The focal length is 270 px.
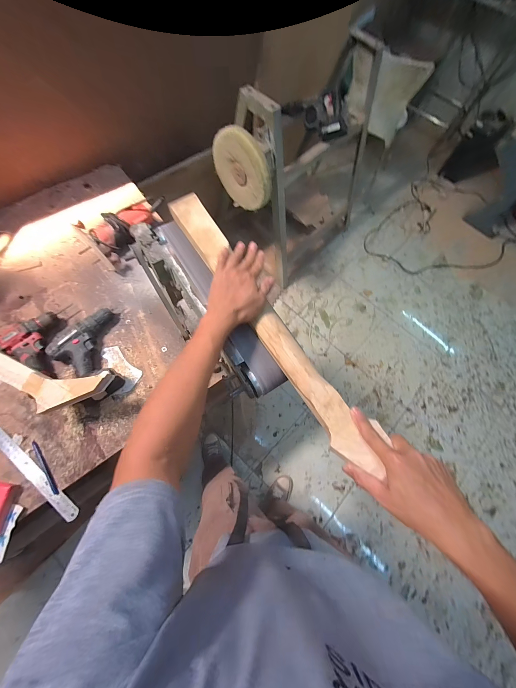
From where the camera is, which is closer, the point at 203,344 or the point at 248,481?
the point at 203,344

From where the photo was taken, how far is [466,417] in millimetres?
1429

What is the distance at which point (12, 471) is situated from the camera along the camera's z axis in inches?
23.76

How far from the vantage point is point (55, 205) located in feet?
2.846

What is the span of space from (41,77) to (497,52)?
252.8cm

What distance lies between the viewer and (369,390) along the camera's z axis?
1464 millimetres

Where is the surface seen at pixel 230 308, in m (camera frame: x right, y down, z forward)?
(-0.043, -0.057, 0.427)

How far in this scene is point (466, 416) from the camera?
4.694ft

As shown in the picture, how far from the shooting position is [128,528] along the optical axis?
0.221 metres

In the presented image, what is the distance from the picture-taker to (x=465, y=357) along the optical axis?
1555 mm

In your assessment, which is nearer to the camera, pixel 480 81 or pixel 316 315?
pixel 316 315

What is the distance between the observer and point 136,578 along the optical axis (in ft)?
0.611

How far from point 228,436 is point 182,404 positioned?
3.470 feet

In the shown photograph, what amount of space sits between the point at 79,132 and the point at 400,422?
183.3 centimetres

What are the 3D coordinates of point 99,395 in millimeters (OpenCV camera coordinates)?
(-383, 125, 642)

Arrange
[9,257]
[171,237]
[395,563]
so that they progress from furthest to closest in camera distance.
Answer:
1. [395,563]
2. [9,257]
3. [171,237]

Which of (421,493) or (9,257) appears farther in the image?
(9,257)

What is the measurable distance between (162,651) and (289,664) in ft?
0.271

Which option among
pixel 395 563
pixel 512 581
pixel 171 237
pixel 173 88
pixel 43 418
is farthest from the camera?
pixel 395 563

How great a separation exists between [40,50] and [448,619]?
236.9 centimetres

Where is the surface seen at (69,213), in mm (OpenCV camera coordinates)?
(-605, -419, 854)

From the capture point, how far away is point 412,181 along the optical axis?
2.046 metres

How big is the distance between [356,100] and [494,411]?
1.852m
